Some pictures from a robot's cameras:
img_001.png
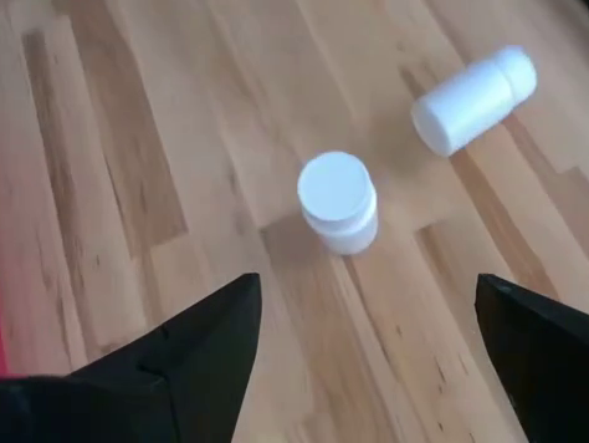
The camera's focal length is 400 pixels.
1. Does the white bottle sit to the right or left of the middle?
right
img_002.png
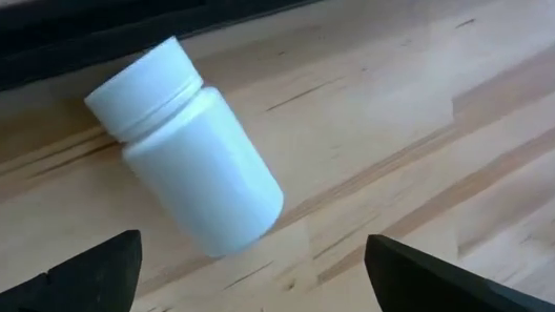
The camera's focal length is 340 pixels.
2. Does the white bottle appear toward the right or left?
left
